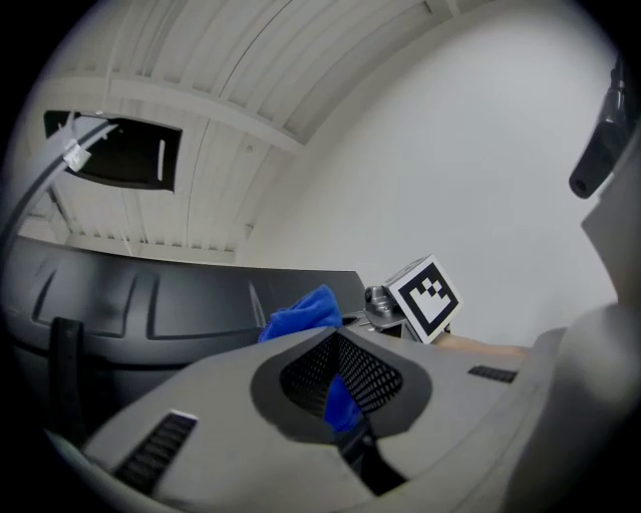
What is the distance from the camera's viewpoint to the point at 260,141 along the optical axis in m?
0.914

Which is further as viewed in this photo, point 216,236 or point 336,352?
point 216,236

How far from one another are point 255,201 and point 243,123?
0.749 metres

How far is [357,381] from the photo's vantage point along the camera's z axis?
7.9 cm

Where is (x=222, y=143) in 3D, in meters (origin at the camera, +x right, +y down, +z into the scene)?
(-0.713, -0.811, 0.824)

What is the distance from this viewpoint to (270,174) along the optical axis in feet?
3.856

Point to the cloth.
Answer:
(298,312)

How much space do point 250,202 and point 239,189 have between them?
18.0cm

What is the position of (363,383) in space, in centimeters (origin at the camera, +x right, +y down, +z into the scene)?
(2.5, 7.7, 7.3)

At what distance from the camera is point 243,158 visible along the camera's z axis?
3.218 feet

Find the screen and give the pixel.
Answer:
(125, 156)

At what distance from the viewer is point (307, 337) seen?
0.089 m

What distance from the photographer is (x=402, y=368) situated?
53 millimetres

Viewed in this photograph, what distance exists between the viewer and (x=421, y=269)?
130 mm

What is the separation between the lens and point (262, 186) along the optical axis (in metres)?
1.251

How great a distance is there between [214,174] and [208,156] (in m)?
0.162

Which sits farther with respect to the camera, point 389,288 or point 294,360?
point 389,288

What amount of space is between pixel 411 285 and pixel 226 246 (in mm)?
2137

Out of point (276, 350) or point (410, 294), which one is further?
point (410, 294)
